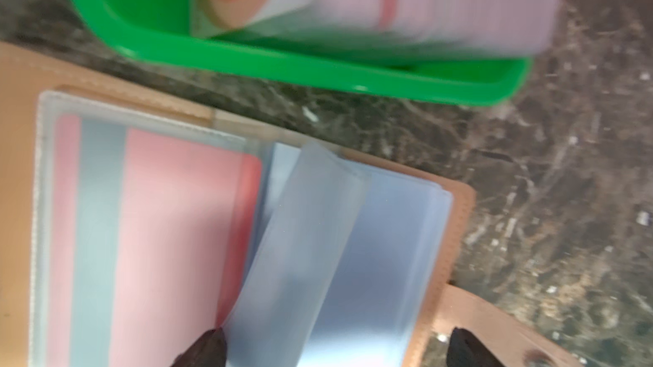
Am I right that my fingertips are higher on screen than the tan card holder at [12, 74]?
no

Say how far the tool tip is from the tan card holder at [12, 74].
12.2 centimeters

